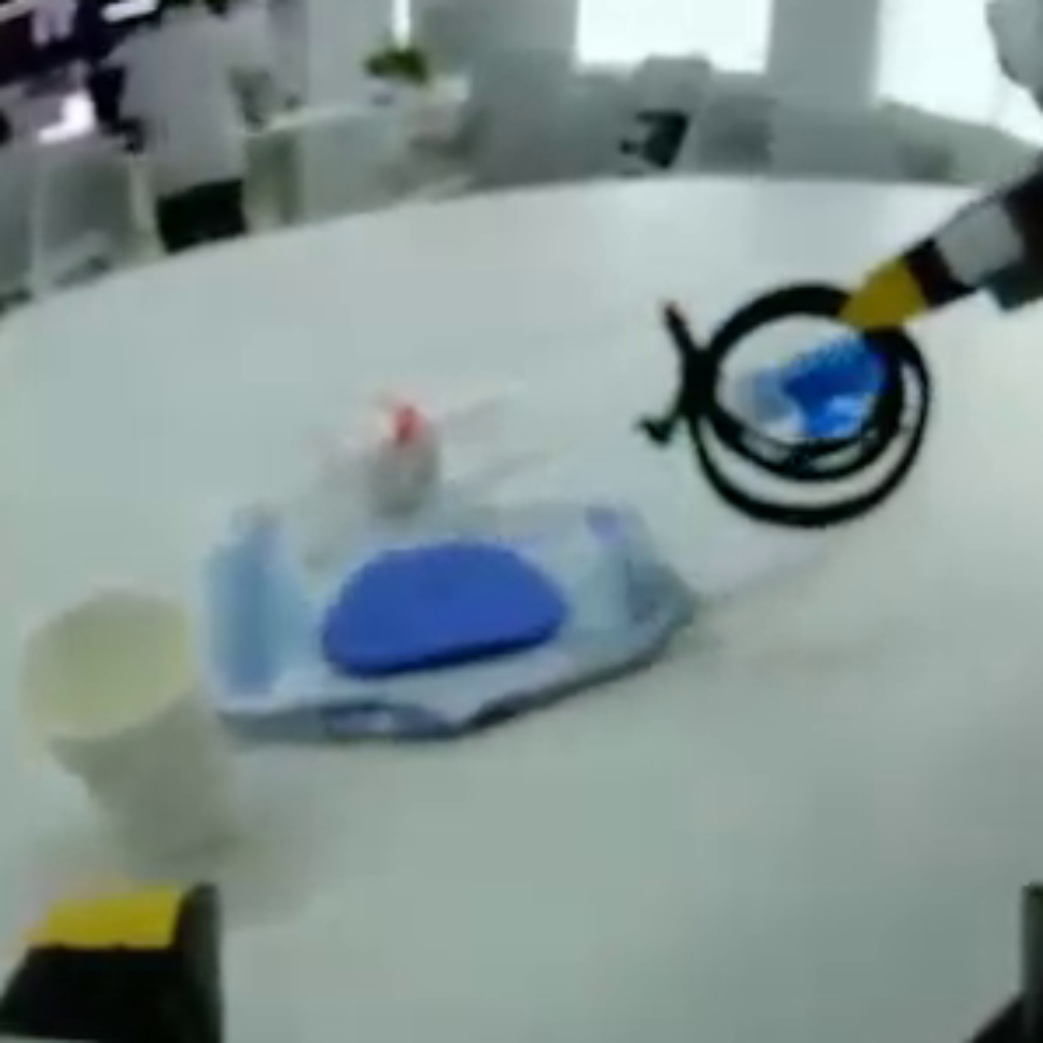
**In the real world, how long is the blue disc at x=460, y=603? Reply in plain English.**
The estimate for the length of the blue disc at x=460, y=603 is 10.7 centimeters.

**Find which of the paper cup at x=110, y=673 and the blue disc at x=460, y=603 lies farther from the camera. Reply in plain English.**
For the paper cup at x=110, y=673 versus the blue disc at x=460, y=603, the deeper object is the blue disc.

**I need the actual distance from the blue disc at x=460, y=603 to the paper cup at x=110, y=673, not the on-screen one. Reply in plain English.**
The estimated distance from the paper cup at x=110, y=673 to the blue disc at x=460, y=603 is 15.9 centimeters.

